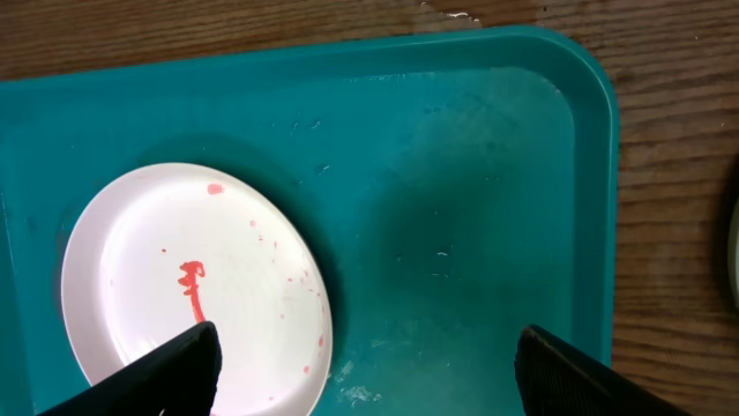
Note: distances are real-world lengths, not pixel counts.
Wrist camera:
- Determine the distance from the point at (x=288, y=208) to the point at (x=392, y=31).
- About 0.115 m
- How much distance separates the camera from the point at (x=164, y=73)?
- About 0.222 m
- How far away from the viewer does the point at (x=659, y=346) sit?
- About 0.191 m
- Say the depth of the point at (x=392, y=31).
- About 0.202 m
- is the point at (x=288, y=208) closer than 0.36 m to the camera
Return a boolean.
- True
